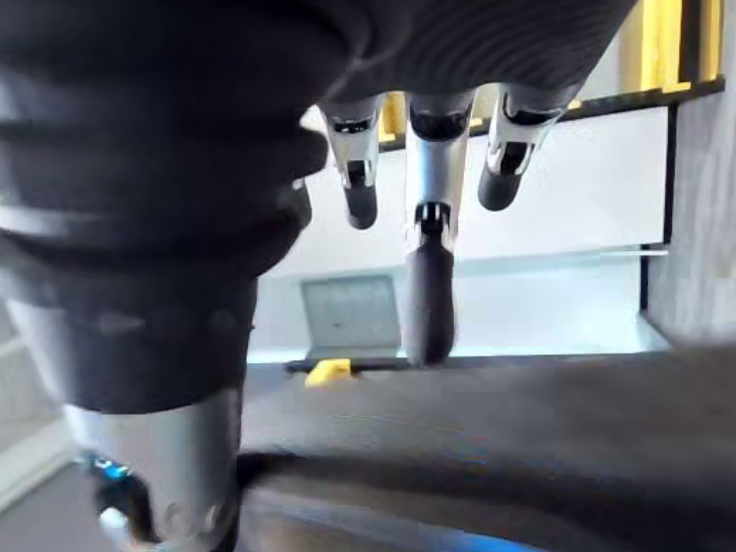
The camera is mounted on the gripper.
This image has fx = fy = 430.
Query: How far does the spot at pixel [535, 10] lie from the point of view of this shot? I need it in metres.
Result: Approximately 0.058 metres.
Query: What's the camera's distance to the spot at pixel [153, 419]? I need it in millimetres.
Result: Approximately 65 millimetres.
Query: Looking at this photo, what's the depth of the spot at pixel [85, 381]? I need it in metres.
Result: Approximately 0.059 metres.
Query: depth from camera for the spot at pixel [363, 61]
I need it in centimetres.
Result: Approximately 5.5 centimetres.
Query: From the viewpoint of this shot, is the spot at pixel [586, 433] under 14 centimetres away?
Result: Yes.
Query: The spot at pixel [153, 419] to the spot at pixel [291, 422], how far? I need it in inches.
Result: Approximately 1.5 inches.
